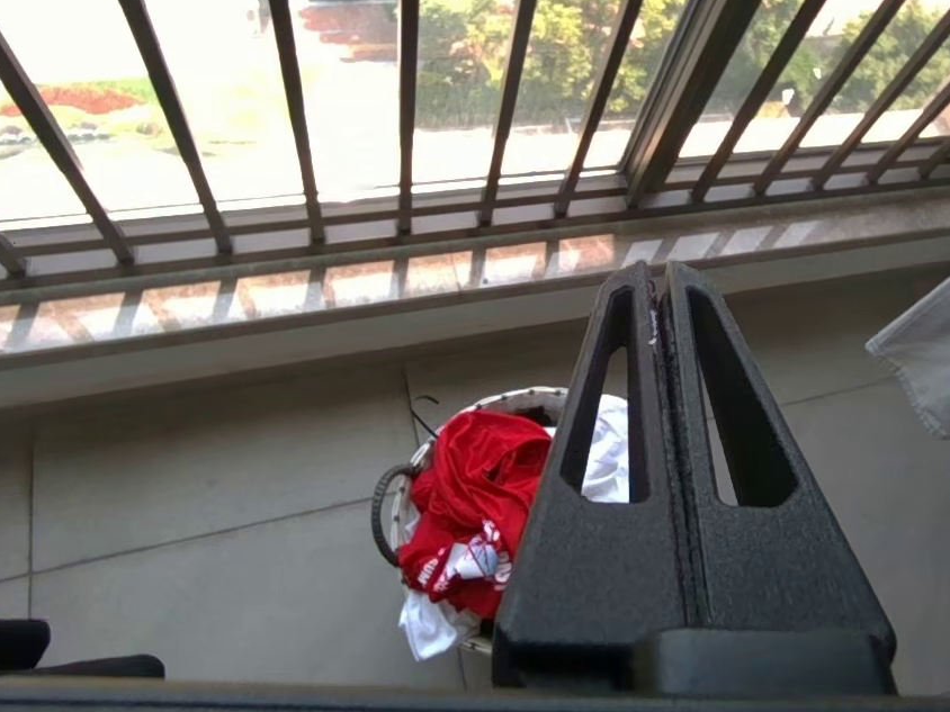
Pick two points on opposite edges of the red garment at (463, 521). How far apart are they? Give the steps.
Actual size ≈ 26.4 cm
Edges: (438, 600), (498, 414)
Size in pixels = √((498 - 438)² + (600 - 414)²) = 195 px
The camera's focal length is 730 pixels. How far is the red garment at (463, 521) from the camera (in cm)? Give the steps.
Depth = focal length · actual size / size in pixels = 730 · 26.4 / 195 = 98.8 cm
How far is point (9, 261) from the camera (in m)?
0.988
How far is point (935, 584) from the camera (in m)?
1.465
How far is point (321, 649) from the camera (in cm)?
121.0
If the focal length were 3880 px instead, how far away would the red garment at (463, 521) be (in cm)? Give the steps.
Depth = focal length · actual size / size in pixels = 3880 · 26.4 / 195 = 525.3 cm
